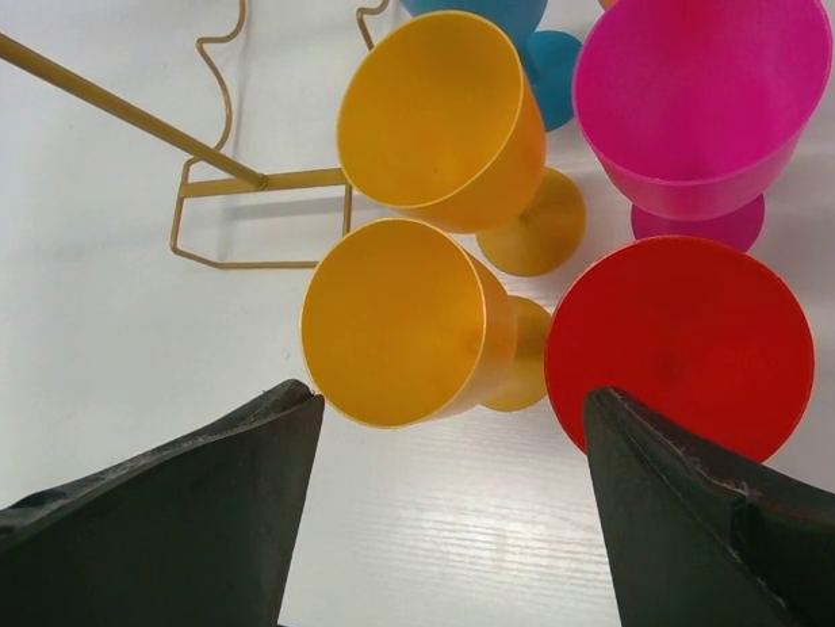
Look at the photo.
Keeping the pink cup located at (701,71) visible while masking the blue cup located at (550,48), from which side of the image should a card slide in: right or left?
left

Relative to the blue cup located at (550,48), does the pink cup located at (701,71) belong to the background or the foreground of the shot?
the foreground

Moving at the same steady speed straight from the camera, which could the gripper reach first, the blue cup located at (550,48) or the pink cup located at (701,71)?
the pink cup

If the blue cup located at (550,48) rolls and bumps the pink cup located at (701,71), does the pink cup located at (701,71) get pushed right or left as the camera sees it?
right

